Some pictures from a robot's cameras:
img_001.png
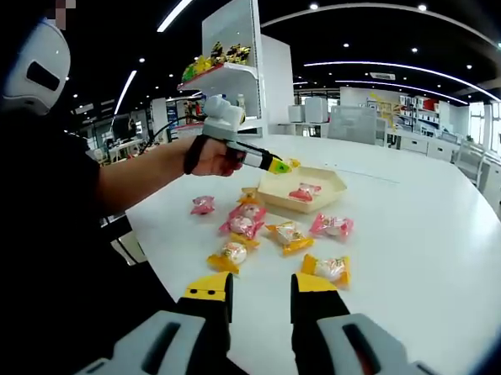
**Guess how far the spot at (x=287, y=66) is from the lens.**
300.8 centimeters

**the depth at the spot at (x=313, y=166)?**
58.6 centimeters

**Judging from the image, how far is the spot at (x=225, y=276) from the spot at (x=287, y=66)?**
397.3 centimeters

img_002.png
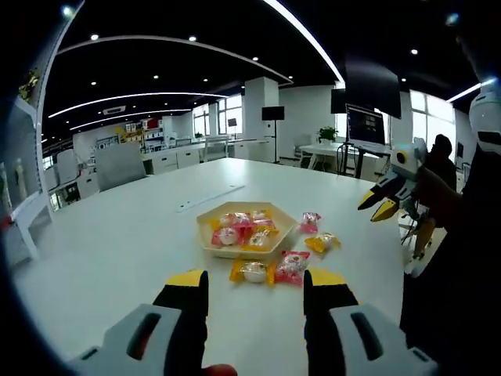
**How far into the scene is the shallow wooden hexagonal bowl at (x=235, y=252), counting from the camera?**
25.3 centimeters

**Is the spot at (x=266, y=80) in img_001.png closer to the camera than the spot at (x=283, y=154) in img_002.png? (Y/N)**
Y

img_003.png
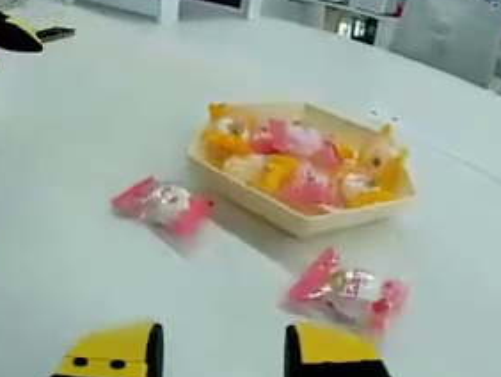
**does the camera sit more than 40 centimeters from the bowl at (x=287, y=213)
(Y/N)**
N

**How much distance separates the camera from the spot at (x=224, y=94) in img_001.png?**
129.5 centimeters

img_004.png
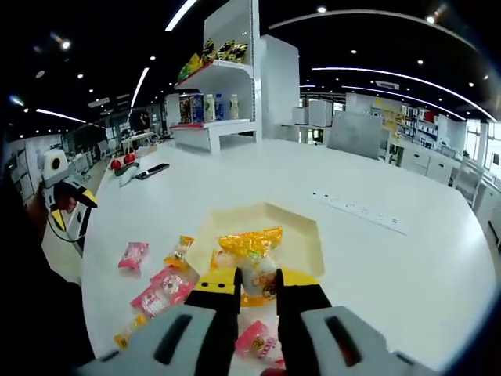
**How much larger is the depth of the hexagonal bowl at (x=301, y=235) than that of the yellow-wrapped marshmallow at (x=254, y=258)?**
17.5 centimeters

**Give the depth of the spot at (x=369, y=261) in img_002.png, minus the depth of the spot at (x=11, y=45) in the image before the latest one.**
-3.5 centimeters

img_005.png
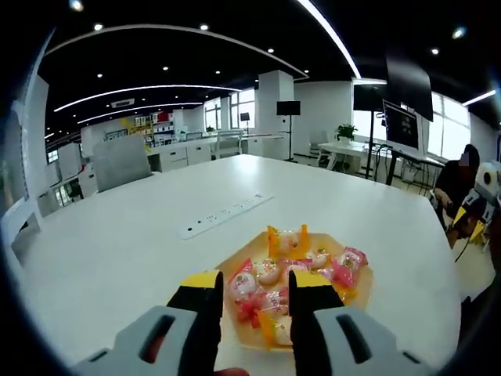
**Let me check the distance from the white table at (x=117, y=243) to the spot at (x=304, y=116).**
523.9 centimeters

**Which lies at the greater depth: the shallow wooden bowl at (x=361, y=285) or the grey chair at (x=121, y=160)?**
the grey chair

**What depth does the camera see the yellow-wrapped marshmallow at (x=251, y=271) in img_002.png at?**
22.6 centimeters

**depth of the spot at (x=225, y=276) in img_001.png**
9.7 centimeters

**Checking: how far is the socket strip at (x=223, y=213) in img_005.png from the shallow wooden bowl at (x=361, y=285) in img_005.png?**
33.5 centimeters

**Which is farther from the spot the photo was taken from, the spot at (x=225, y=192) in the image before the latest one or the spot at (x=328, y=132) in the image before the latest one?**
the spot at (x=328, y=132) in the image before the latest one

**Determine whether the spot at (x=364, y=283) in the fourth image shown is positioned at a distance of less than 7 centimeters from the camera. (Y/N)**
N

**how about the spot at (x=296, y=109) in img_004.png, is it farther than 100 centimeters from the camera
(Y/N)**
Y

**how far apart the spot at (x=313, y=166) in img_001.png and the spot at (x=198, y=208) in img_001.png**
41.8 centimeters

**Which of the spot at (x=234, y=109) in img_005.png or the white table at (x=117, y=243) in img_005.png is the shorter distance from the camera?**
the white table at (x=117, y=243) in img_005.png

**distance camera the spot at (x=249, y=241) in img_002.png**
29.1 centimeters

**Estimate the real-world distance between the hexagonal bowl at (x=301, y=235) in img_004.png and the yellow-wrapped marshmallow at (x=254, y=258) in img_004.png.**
19.6 centimeters

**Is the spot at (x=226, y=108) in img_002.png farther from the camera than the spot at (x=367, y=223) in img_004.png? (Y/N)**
Y

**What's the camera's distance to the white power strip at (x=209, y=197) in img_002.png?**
55.0 centimeters

